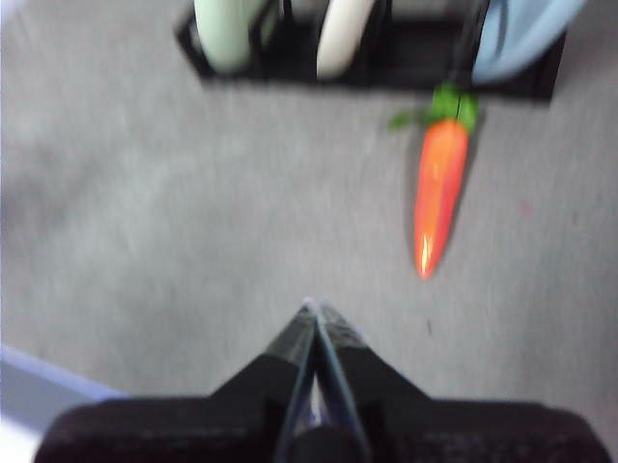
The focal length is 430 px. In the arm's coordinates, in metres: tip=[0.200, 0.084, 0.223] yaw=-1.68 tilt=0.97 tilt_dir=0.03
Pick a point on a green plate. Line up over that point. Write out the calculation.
Green plate: pixel (229, 29)
Where the gripper would land: (375, 430)
Offset right in the image ≈ -0.110 m
Offset up in the image ≈ 0.349 m
Image right, in the arm's axes = (cos(yaw), sin(yaw)) = (cos(-1.68), sin(-1.68)) = (-0.109, -0.994)
Image up, in the arm's axes = (-sin(yaw), cos(yaw)) = (0.994, -0.109)
Move = offset right × image right + offset up × image up = -0.110 × (-0.109, -0.994) + 0.349 × (0.994, -0.109) = (0.359, 0.071) m
New position = tip + move = (0.200, 0.084) + (0.359, 0.071) = (0.559, 0.155) m
Distance to move = √(0.359² + 0.071²) = 0.366 m
Lined up to begin with (within 0.02 m)? 0.366 ≥ 0.02, so no
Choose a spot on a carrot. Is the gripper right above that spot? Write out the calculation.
Carrot: pixel (440, 189)
Where the gripper would land: (375, 430)
Offset right in the image ≈ 0.069 m
Offset up in the image ≈ 0.175 m
Image right, in the arm's axes = (cos(yaw), sin(yaw)) = (cos(-1.68), sin(-1.68)) = (-0.109, -0.994)
Image up, in the arm's axes = (-sin(yaw), cos(yaw)) = (0.994, -0.109)
Move = offset right × image right + offset up × image up = 0.069 × (-0.109, -0.994) + 0.175 × (0.994, -0.109) = (0.166, -0.088) m
New position = tip + move = (0.200, 0.084) + (0.166, -0.088) = (0.366, -0.004) m
Distance to move = √(0.166² + (-0.088)²) = 0.188 m
Lined up (within 0.02 m)? 0.188 ≥ 0.02, so no
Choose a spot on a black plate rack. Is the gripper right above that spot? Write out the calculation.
Black plate rack: pixel (290, 70)
Where the gripper would land: (375, 430)
Offset right in the image ≈ -0.067 m
Offset up in the image ≈ 0.370 m
Image right, in the arm's axes = (cos(yaw), sin(yaw)) = (cos(-1.68), sin(-1.68)) = (-0.109, -0.994)
Image up, in the arm's axes = (-sin(yaw), cos(yaw)) = (0.994, -0.109)
Move = offset right × image right + offset up × image up = -0.067 × (-0.109, -0.994) + 0.370 × (0.994, -0.109) = (0.375, 0.026) m
New position = tip + move = (0.200, 0.084) + (0.375, 0.026) = (0.575, 0.110) m
Distance to move = √(0.375² + 0.026²) = 0.376 m
Lined up (within 0.02 m)? 0.376 ≥ 0.02, so no
